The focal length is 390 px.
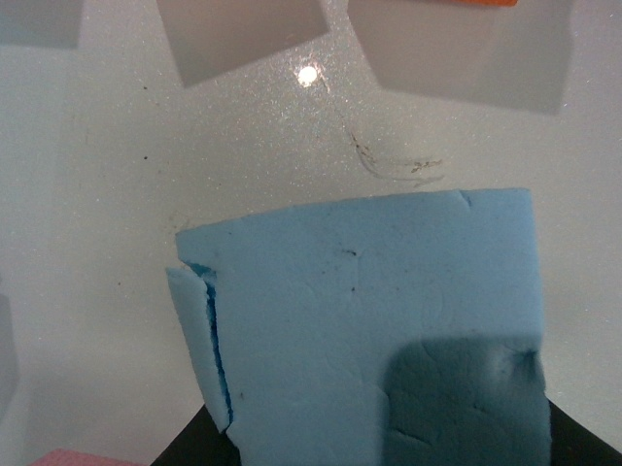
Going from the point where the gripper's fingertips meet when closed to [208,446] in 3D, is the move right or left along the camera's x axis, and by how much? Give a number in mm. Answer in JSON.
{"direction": "left", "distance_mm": 25}

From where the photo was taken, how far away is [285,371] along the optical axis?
6.3 centimetres

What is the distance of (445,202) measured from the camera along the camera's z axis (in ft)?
0.204

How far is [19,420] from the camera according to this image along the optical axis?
156 mm

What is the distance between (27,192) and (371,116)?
145 millimetres

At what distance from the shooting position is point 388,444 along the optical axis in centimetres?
6.0

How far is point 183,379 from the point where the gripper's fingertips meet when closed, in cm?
7.9

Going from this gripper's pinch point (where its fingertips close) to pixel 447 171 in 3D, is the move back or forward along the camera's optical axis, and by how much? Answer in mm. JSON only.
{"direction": "forward", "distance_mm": 35}

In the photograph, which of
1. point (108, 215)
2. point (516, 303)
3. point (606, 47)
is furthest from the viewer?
point (108, 215)

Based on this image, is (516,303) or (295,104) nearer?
(516,303)

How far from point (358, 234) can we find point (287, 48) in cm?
11.1

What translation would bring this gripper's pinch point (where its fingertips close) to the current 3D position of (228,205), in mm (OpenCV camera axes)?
(-39, -35, 47)

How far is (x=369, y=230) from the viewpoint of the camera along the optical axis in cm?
6.3

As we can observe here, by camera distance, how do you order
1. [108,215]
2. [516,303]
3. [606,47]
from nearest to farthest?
[516,303] < [606,47] < [108,215]

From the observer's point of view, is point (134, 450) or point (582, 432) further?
point (134, 450)

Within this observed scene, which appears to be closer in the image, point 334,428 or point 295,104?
point 334,428

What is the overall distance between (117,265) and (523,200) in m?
0.145

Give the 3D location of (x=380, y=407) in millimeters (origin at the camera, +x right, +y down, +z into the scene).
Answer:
(11, 27, 61)

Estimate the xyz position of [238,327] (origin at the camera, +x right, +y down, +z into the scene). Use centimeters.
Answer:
(-1.2, 1.5, 6.5)

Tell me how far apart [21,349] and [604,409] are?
0.713ft

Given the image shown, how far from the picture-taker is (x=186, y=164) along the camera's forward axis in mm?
151

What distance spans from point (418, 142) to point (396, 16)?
0.048 m

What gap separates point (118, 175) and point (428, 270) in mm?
138

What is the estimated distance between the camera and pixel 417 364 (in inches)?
2.36

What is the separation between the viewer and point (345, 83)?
142mm

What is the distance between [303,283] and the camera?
63 mm

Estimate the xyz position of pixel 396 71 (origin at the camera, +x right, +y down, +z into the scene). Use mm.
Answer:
(31, -60, 140)
